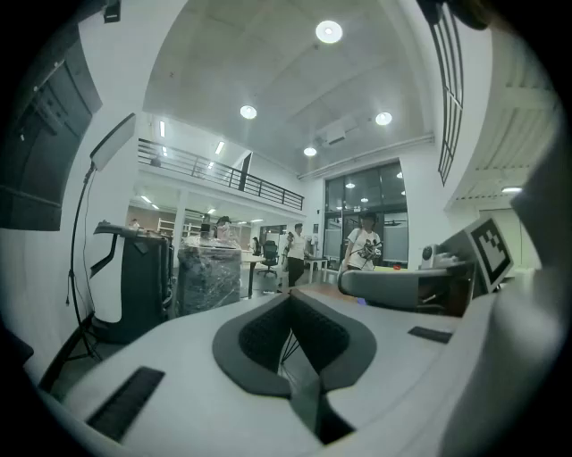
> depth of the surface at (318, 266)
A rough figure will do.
Approximately 5.22 m.
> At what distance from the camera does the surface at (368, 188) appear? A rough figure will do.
It's about 4.67 m away.
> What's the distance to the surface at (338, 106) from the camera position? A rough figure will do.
It's about 3.34 m away.
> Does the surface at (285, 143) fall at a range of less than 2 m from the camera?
No.
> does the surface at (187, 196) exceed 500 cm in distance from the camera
No.
